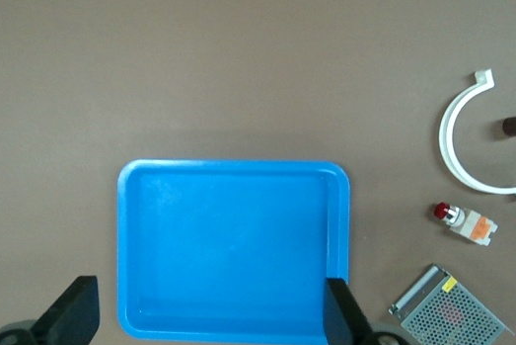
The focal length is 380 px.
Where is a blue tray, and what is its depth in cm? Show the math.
Location: (230, 244)
Edges: (118, 251), (348, 253)
Span in the image = √((348 - 118)² + (253 - 251)²) = 230 px
Physical span ≈ 33.2 cm
Depth = focal length × physical span / span in the image = 380 × 33.2 / 230 = 54.9 cm
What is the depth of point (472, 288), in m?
0.564
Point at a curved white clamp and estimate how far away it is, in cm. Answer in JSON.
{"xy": [484, 80], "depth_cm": 54.0}
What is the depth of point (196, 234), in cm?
57.9
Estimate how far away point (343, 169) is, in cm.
57.0
